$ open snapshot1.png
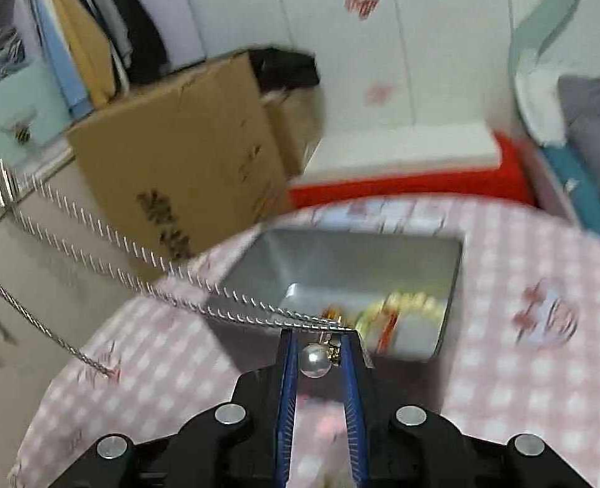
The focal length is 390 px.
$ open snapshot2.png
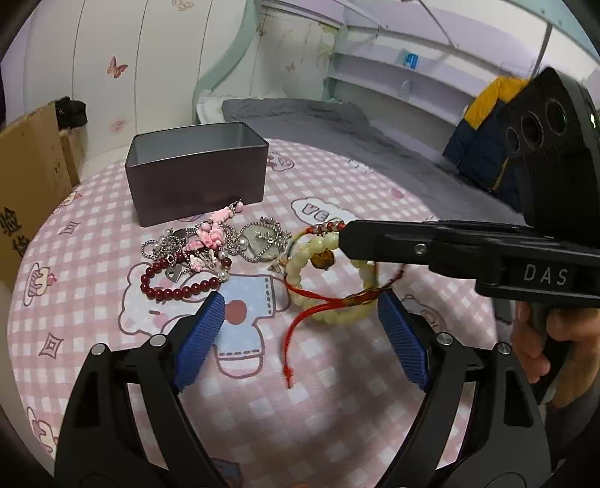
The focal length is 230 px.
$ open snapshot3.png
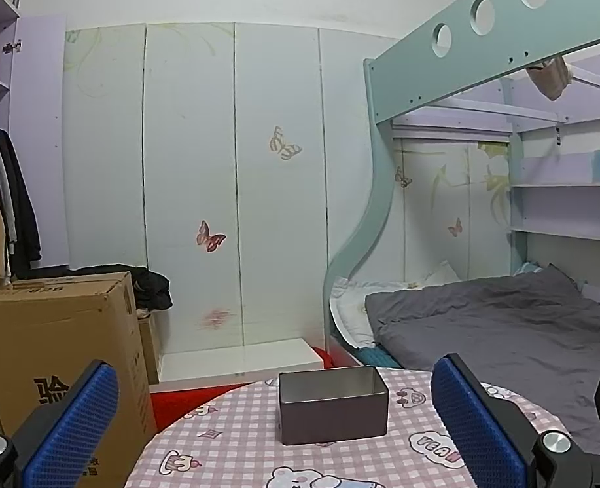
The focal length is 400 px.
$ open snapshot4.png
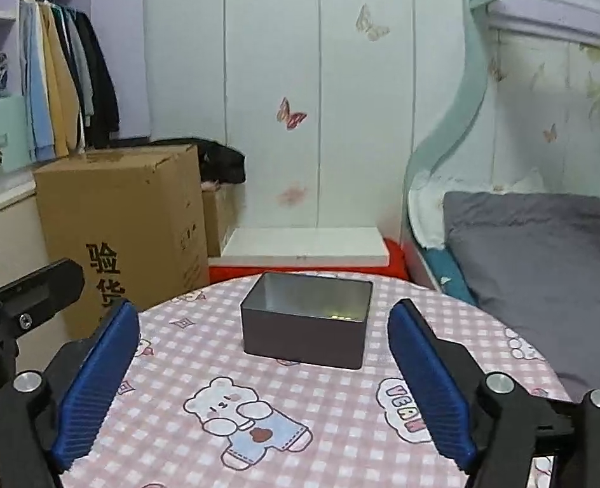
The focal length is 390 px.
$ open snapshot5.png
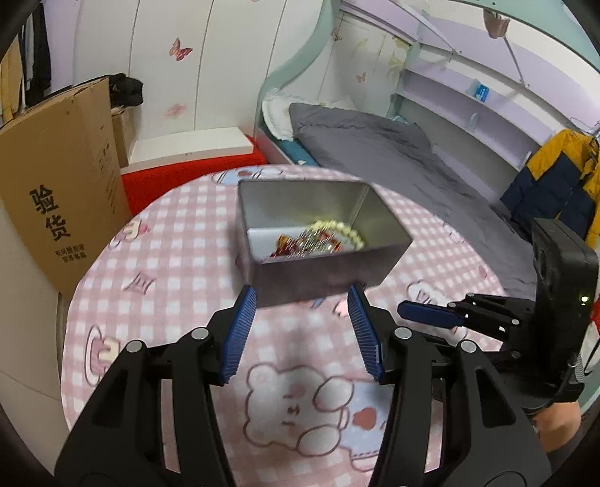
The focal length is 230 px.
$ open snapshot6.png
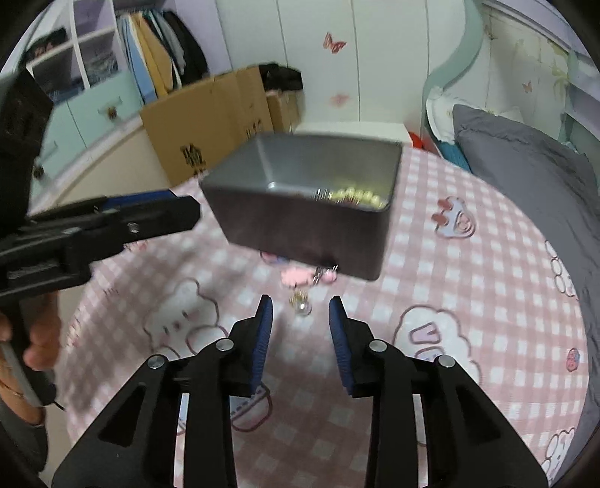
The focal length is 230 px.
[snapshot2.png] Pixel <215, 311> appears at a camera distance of 11 centimetres.
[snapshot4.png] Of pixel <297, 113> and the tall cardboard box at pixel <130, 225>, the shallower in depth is the tall cardboard box at pixel <130, 225>.
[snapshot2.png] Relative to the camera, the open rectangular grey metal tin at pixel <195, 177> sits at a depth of 19 centimetres.
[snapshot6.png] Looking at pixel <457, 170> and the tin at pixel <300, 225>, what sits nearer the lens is the tin at pixel <300, 225>.
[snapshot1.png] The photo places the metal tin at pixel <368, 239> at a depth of 25 centimetres.
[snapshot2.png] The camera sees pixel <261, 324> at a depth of 15 centimetres.
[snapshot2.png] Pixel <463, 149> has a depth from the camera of 98 centimetres.
